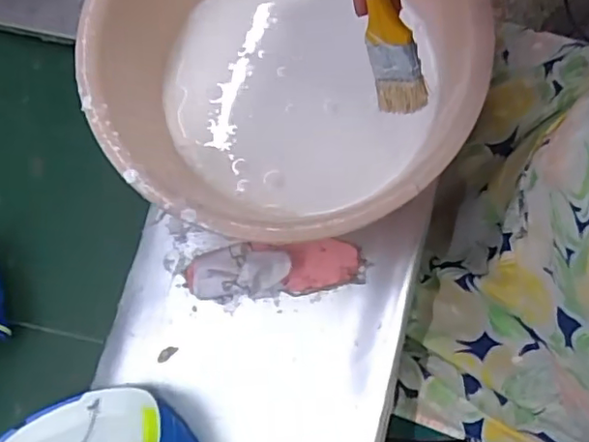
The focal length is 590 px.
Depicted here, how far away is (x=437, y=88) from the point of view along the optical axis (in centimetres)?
52.0

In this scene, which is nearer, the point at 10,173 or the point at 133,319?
the point at 133,319

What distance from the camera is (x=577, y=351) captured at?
13.56 inches

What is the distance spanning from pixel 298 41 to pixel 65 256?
1.014ft

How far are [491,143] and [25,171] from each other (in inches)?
18.19

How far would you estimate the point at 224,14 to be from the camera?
54.7 cm

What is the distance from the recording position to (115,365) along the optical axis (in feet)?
1.788

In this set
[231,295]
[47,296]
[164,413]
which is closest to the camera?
[164,413]

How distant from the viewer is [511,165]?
0.550 m

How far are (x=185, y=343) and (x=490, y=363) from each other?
265 millimetres

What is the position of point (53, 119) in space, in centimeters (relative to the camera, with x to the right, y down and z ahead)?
(-24.2, -10.5, 63.2)

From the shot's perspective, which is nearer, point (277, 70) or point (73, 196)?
point (277, 70)

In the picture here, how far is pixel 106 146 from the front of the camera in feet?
1.471

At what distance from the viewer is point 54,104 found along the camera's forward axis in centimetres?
63.2

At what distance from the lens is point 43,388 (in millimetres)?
584

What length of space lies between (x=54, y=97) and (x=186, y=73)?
16.9 cm

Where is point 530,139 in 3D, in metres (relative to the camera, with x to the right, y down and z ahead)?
(0.227, -0.078, 0.540)

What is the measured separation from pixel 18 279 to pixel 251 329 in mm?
233

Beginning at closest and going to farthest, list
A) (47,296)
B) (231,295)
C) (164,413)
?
(164,413), (231,295), (47,296)

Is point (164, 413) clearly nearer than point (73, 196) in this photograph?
Yes

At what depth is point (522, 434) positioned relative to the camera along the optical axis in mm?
479

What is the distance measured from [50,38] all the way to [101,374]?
13.24 inches

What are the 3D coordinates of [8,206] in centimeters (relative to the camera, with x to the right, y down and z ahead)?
(-27.3, -1.6, 61.3)
